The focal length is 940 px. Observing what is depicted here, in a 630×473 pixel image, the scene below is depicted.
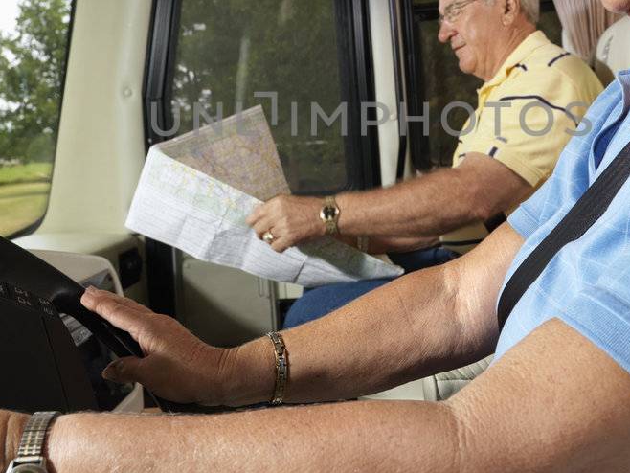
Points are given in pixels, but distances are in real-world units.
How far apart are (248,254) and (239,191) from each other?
194mm

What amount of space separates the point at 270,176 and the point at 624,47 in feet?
3.58

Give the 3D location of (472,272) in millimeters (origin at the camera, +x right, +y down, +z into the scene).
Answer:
(203, 44, 1206)

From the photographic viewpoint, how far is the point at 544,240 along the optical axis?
0.94m

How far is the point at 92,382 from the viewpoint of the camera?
1.05 metres

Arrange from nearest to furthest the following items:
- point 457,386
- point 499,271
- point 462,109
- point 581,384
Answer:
point 581,384 → point 499,271 → point 457,386 → point 462,109

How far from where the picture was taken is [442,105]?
3102 millimetres

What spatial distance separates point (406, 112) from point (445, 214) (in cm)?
87

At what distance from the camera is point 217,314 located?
315cm

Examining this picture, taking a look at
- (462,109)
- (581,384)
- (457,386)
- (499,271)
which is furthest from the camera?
(462,109)

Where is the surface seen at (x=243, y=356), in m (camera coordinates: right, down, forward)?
(-0.08, 0.14, 1.16)

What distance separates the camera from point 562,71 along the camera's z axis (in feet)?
7.67

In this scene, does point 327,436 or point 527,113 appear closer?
point 327,436

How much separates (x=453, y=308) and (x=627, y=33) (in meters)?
1.69

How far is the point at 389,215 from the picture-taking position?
233 cm

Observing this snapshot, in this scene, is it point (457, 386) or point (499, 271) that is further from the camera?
point (457, 386)

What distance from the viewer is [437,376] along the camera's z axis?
2091 millimetres

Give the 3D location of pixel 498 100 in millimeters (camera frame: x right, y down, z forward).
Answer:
(484, -359, 2415)

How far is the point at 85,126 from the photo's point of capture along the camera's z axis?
10.5 feet

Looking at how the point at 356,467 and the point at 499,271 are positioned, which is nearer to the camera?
the point at 356,467

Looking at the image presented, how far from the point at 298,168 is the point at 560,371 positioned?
260 centimetres

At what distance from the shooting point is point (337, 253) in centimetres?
233

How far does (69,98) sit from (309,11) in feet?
2.85
